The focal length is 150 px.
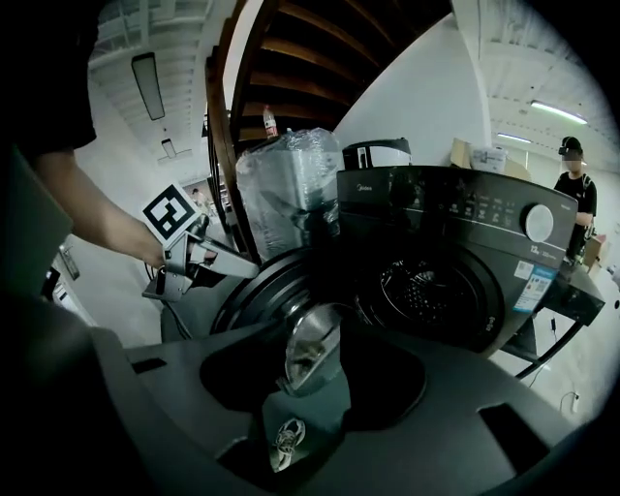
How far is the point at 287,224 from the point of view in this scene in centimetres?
78.2

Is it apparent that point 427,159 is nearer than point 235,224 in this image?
Yes

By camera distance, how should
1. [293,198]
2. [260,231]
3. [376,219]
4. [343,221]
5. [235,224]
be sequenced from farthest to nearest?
[235,224] → [260,231] → [293,198] → [343,221] → [376,219]

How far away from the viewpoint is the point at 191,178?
342.0 cm

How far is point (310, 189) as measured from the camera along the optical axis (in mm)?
710

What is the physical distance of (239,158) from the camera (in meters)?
0.804

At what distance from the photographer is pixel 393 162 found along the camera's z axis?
994 millimetres

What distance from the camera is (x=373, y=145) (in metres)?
1.002

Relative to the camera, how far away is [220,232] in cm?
316.6

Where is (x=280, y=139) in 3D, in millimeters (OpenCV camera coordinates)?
(-150, -512, 586)

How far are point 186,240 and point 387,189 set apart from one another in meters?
0.392

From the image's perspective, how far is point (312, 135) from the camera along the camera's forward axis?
630 millimetres

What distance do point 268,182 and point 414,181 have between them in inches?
26.41

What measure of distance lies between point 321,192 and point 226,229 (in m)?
3.116

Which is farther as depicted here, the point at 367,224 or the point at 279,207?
the point at 279,207

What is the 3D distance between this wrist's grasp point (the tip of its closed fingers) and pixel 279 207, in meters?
0.720

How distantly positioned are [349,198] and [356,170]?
82 millimetres

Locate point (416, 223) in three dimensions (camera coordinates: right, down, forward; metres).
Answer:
(0.232, -0.058, 0.287)

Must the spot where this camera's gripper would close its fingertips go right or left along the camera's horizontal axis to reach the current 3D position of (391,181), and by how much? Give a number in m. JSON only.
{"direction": "right", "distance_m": 0.189}

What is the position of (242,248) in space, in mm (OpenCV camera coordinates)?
(-932, -9, 1850)

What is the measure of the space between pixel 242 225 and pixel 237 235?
40.7cm

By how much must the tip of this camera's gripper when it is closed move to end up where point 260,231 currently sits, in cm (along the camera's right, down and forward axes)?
(-35.1, -17.7, 86.1)

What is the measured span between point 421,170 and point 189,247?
422 millimetres

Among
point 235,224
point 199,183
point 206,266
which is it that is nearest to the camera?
point 206,266

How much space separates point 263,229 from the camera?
3.027 ft

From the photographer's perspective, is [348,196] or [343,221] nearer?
[348,196]
